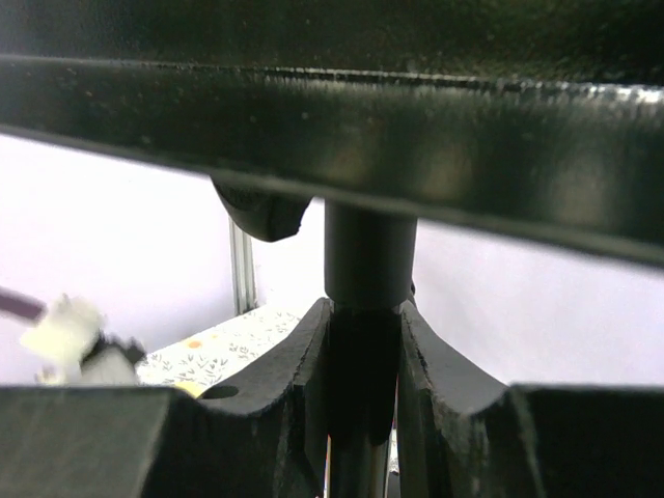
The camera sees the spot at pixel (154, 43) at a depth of 3.2 inches.
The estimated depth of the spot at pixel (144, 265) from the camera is 30.7 inches.
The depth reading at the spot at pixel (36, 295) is 26.3 inches.
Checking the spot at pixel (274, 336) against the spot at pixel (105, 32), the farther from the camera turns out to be the spot at pixel (274, 336).
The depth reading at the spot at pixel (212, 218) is 33.9 inches.
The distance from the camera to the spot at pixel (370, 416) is 4.8 inches.
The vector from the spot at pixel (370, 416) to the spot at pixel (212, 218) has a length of 30.8 inches.
